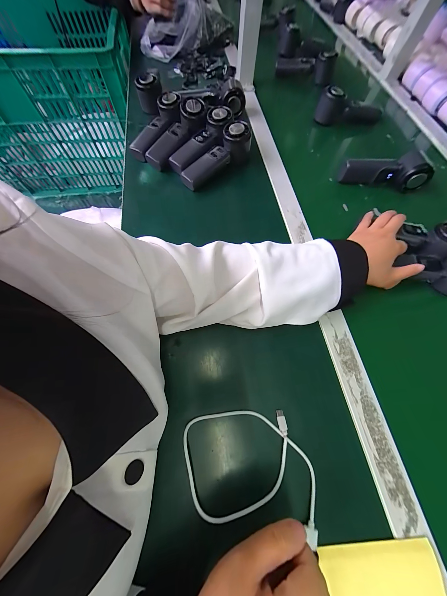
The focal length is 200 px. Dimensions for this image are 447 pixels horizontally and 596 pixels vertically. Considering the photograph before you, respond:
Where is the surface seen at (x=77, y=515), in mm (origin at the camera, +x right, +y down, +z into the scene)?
(-103, 154, 143)

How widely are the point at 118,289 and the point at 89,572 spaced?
206 mm

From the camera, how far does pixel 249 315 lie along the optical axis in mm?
274

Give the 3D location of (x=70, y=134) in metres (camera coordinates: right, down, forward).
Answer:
(-0.528, -0.562, 0.696)

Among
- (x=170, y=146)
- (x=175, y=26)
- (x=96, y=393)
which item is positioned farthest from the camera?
(x=175, y=26)

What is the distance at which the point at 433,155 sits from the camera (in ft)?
1.66

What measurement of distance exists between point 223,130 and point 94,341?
1.462 ft

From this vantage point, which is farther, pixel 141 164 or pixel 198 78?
pixel 198 78

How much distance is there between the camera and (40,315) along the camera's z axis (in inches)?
5.59

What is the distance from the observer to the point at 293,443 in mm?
240

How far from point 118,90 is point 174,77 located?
171mm

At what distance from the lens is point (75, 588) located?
5.45 inches

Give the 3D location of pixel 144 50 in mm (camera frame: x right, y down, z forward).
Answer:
(-244, -767, 626)

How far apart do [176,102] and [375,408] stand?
2.153 ft

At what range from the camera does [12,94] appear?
585mm

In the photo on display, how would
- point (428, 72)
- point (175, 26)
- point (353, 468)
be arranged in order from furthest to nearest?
point (175, 26) → point (428, 72) → point (353, 468)

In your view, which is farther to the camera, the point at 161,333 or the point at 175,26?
the point at 175,26

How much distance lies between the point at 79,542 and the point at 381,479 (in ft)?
0.98

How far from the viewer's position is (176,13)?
0.63 meters

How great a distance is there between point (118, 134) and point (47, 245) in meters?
0.82

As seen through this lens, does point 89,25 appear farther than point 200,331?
Yes

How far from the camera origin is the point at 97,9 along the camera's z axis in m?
0.71

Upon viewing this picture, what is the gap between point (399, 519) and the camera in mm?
217
